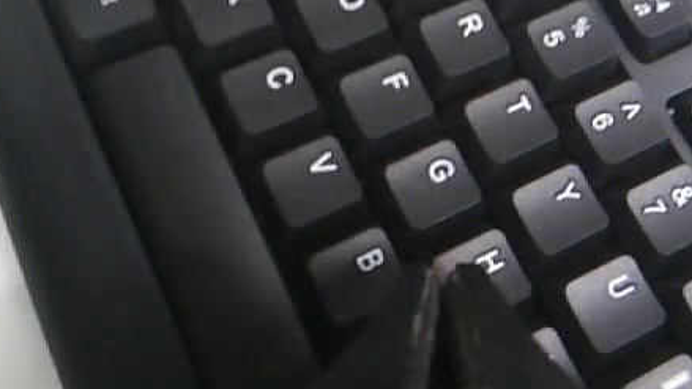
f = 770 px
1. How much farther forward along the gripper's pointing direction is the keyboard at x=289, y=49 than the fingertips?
approx. 1.7 in
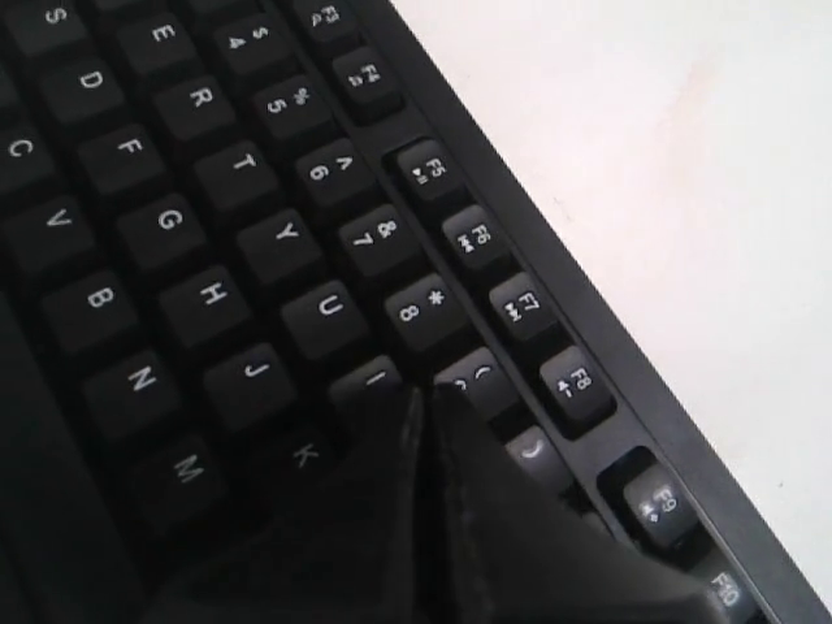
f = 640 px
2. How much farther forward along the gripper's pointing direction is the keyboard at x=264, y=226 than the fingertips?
approx. 1.3 in
